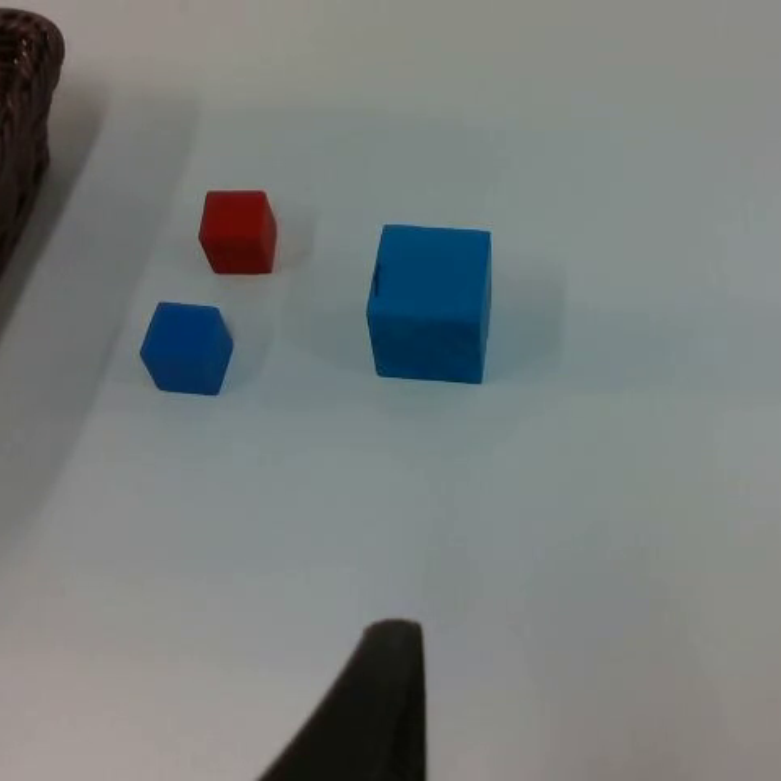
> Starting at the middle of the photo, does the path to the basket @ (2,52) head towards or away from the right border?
away from
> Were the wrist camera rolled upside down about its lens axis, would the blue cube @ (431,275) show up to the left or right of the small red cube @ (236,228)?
left
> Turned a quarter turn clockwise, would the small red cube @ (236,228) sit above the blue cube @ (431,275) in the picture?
yes
